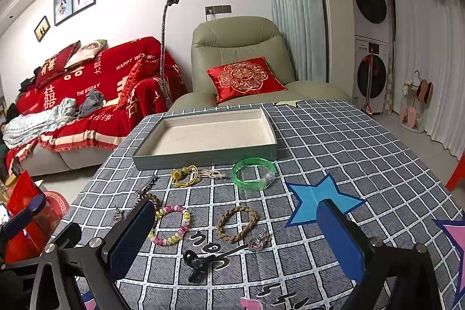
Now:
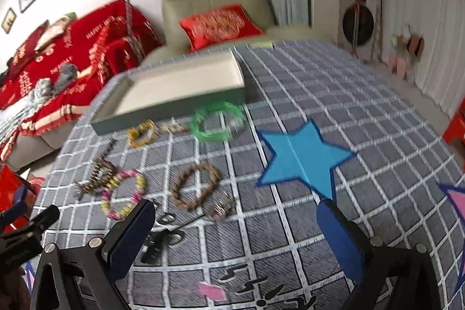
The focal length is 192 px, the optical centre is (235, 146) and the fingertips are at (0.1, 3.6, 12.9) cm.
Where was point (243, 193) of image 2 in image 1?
[276, 231]
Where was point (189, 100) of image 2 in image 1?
[226, 151]
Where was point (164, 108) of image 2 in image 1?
[205, 156]
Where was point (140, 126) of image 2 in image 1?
[183, 169]
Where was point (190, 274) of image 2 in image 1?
[232, 291]
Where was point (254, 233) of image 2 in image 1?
[286, 260]
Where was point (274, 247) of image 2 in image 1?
[301, 270]
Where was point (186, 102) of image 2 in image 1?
[223, 152]
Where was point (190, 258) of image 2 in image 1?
[233, 278]
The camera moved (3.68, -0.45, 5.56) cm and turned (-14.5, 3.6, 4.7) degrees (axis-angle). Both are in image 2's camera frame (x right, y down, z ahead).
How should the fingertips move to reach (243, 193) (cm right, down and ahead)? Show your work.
Same point in image 1: (276, 231)
Lens distortion: too large to triangulate
Estimated depth ≈ 19.6 cm
Right of the camera = (x − centre x) × depth ÷ focal length = (243 − 235) × 19.6 ÷ 192 = 0.8 cm
Down from the camera = (y − centre y) × depth ÷ focal length = (193 − 146) × 19.6 ÷ 192 = 4.8 cm
Offset = (right, down, depth) − fingertips = (0.8, 4.8, 19.6) − (0.1, 3.6, 12.9) = (0.7, 1.2, 6.7) cm
Between the fingers? no
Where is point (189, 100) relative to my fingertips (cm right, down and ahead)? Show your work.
Same point in image 1: (226, 151)
Lens distortion: too large to triangulate
Estimated depth ≈ 28.8 cm
Right of the camera ≈ -7.1 cm
Down from the camera ≈ -7.3 cm
Offset = (right, down, depth) − fingertips = (-7.1, -7.3, 28.8) − (0.1, 3.6, 12.9) = (-7.2, -10.9, 15.9) cm
Between the fingers? no
